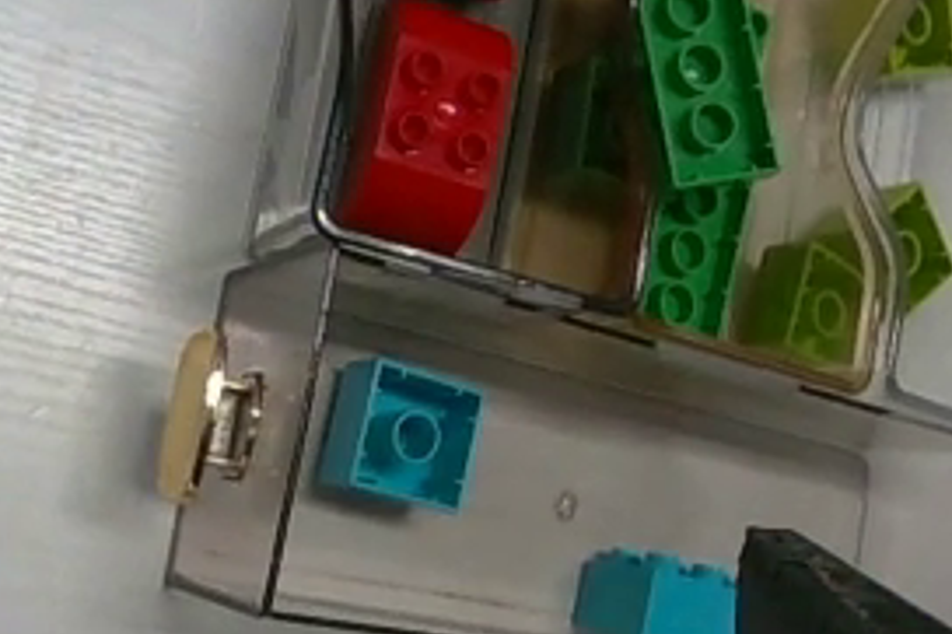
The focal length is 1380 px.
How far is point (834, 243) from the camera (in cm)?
37.3
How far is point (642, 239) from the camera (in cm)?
31.6
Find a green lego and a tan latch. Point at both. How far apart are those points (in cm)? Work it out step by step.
Green lego: at (694, 19), depth ≈ 37.0 cm
Tan latch: at (211, 415), depth ≈ 29.6 cm
Offset in the image plane ≈ 16.0 cm
Depth offset = 37.0 − 29.6 = 7.4 cm
Straight-line distance = √(offset in the image plane² + depth offset²) = √(16.0² + 7.4²) = 17.6 cm
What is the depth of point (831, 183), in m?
0.379
